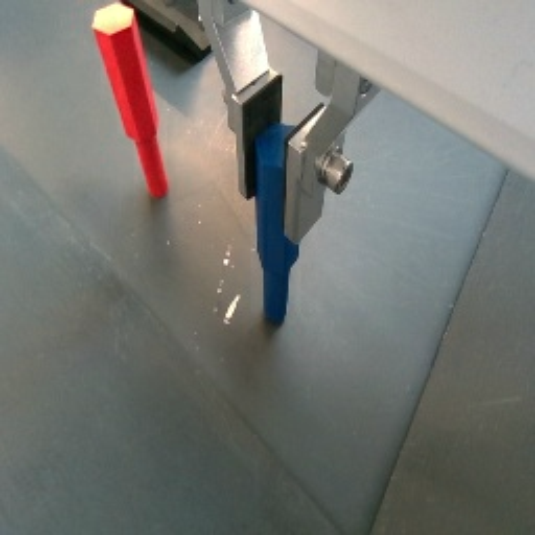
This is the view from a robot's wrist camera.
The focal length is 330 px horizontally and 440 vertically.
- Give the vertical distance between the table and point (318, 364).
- Its height is 0mm.
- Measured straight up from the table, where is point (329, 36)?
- It's 154mm up.
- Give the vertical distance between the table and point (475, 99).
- Its height is 159mm.
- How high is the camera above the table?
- It's 197mm up.
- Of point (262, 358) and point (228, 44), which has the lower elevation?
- Point (262, 358) is lower.
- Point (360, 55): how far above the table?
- It's 155mm up.
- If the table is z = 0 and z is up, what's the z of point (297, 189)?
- Its height is 103mm.
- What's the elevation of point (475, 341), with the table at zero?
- It's 22mm up.
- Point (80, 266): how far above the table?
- Its height is 16mm.
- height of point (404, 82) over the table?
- It's 155mm up.
